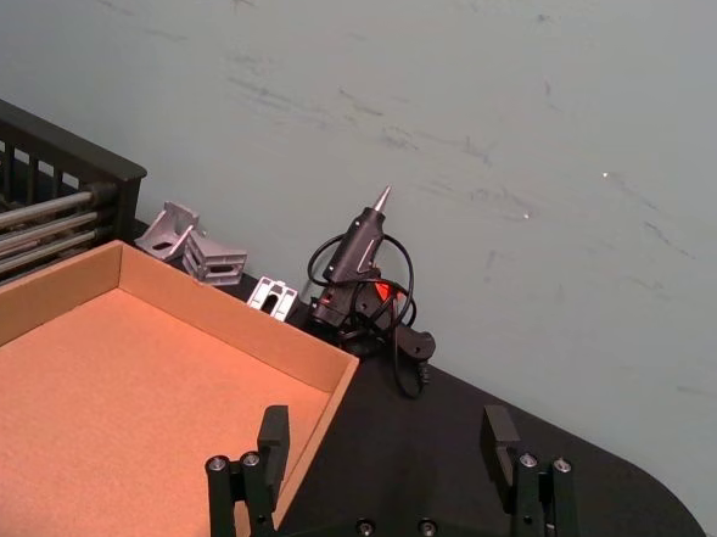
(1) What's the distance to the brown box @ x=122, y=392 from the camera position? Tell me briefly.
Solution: 28.8 centimetres.
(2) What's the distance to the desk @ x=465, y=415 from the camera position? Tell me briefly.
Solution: 37.9 centimetres.
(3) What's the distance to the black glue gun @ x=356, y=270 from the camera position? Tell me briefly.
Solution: 37.3 centimetres.
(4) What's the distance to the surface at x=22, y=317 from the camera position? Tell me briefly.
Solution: 29.3 centimetres.
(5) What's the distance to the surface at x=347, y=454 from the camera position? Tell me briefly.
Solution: 30.6 centimetres.
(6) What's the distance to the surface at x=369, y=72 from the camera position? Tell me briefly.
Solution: 37.2 centimetres.
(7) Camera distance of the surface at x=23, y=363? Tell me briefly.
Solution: 28.2 centimetres from the camera.
